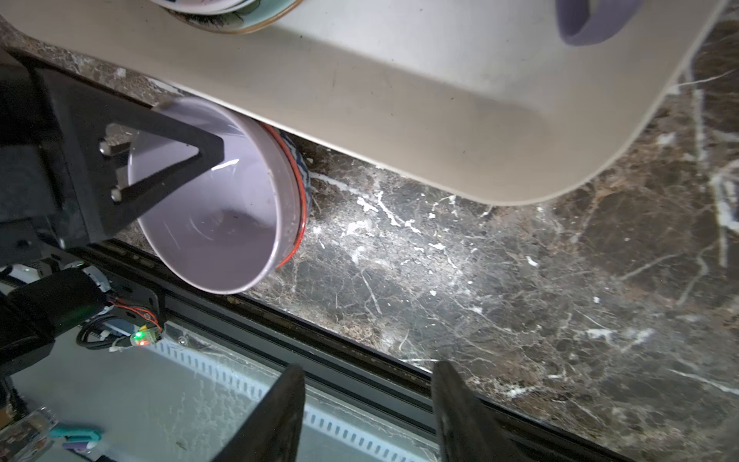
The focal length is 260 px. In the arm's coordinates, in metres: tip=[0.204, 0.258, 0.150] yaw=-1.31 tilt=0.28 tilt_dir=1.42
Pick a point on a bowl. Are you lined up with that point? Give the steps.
Bowl: pixel (221, 228)
Where the gripper would land: (408, 233)
Gap right in the picture ≈ -0.158 m
Gap up in the picture ≈ 0.002 m
Picture right, in the arm's axes = (cos(yaw), sin(yaw)) = (cos(-1.31), sin(-1.31)) = (0.258, -0.966)
Picture up, in the arm's axes = (-sin(yaw), cos(yaw)) = (0.966, 0.258)
Move = gap right * picture right + gap up * picture up = -0.158 * (0.258, -0.966) + 0.002 * (0.966, 0.258) = (-0.039, 0.153) m
Goal = tip + move = (0.204, 0.258) + (-0.039, 0.153) = (0.165, 0.411) m
Length of the move = sqrt((-0.039)^2 + 0.153^2) = 0.158 m
Lined up (within 0.02 m)? 0.158 >= 0.02, so no
